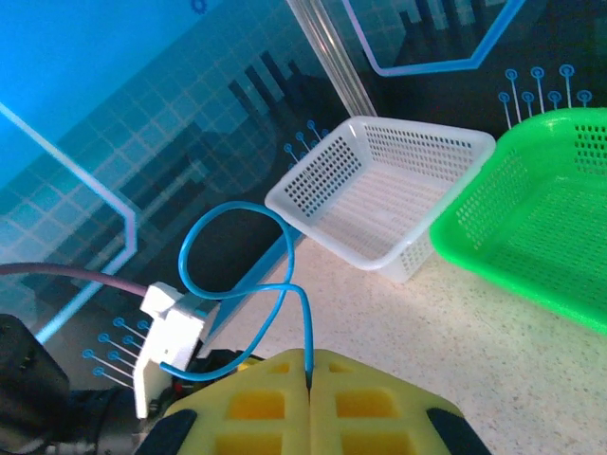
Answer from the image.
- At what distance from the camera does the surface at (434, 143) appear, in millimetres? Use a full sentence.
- Looking through the camera, the surface at (434, 143) is about 599 mm away.
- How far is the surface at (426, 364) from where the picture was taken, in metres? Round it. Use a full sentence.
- The surface at (426, 364) lies at roughly 0.46 m from the camera.
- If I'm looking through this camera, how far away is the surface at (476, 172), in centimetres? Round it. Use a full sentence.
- From the lens, the surface at (476, 172) is about 48 cm away.
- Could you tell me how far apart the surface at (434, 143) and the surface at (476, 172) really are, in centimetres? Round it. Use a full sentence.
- The surface at (434, 143) and the surface at (476, 172) sit about 14 cm from each other.
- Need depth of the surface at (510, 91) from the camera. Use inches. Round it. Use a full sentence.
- The camera sees the surface at (510, 91) at a depth of 22 in.
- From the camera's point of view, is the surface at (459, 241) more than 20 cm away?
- yes
